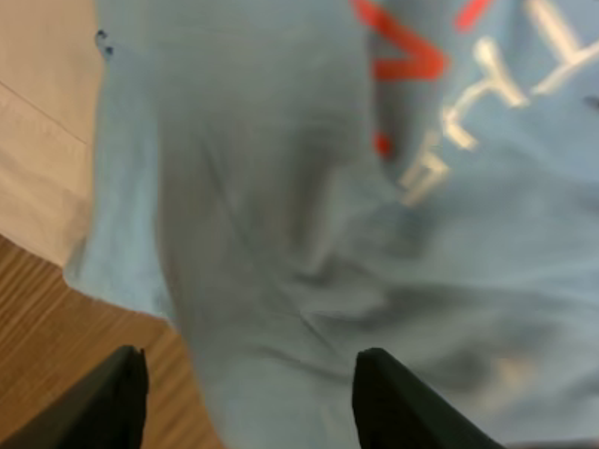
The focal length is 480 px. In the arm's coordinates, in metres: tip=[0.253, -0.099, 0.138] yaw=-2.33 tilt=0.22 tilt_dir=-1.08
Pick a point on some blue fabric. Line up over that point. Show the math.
Blue fabric: at (498, 247)
Where the gripper would land: (229, 211)
Offset right in the picture: about 0.125 m
Offset up in the picture: about -0.017 m
Picture right, in the arm's axes = (cos(yaw), sin(yaw)) = (cos(-2.33), sin(-2.33)) = (-0.688, -0.725)
Picture up, in the arm's axes = (-sin(yaw), cos(yaw)) = (0.725, -0.688)
Move = offset right * picture right + offset up * picture up = 0.125 * (-0.688, -0.725) + (-0.017) * (0.725, -0.688) = (-0.098, -0.079) m
New position = tip + move = (0.253, -0.099) + (-0.098, -0.079) = (0.155, -0.178) m
Distance to move = sqrt((-0.098)^2 + (-0.079)^2) = 0.126 m
Lined up before moving (within 0.02 m)? 0.126 >= 0.02, so no
